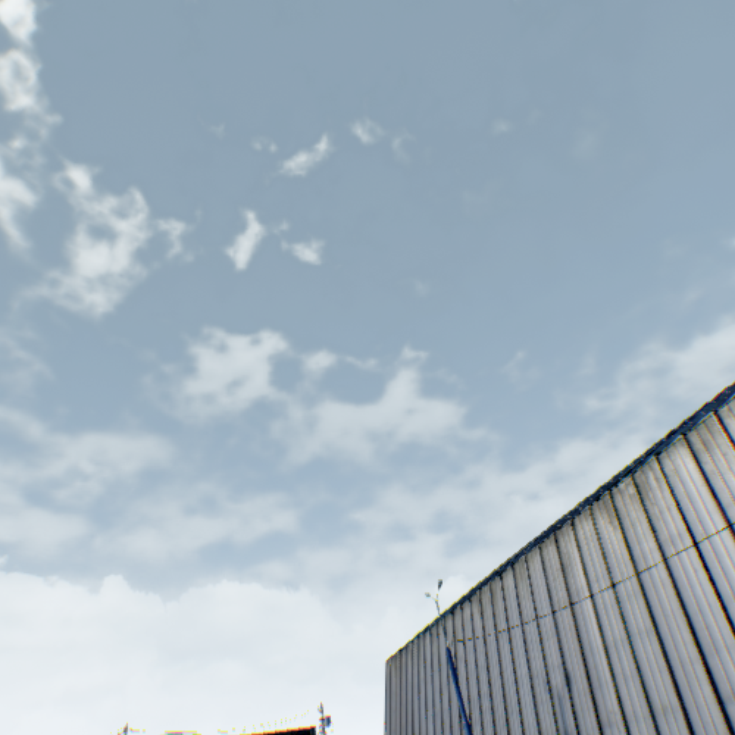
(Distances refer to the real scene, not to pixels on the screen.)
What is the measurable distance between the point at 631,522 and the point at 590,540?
2622 mm

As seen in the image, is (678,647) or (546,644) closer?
(678,647)

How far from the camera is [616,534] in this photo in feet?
67.2

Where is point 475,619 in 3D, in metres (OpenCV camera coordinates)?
(6.33, 15.22, 30.53)

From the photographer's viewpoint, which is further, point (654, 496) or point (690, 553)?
point (654, 496)

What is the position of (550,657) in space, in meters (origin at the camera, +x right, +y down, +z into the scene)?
(8.07, 12.99, 23.04)

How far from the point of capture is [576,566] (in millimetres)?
22455

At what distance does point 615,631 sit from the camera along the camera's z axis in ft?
64.4

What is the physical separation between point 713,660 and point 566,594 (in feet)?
23.5

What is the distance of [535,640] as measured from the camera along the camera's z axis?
79.8 ft

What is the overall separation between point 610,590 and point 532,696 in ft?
24.4

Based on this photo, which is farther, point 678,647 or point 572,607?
point 572,607

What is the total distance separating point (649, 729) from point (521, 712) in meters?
8.40

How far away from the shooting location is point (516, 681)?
25.2 metres

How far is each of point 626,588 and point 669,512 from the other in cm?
360

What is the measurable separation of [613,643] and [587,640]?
5.24 ft

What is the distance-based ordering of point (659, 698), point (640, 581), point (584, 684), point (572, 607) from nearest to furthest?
point (659, 698) → point (640, 581) → point (584, 684) → point (572, 607)

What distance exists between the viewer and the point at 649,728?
1746 centimetres

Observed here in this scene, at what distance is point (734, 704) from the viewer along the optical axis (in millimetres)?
14928

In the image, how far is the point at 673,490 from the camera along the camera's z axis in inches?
716

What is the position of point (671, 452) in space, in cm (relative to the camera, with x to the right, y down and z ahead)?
(1099, 299, 1861)

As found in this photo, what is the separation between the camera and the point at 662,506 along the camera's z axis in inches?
731

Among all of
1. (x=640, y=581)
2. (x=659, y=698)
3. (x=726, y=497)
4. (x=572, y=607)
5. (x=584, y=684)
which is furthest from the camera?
(x=572, y=607)
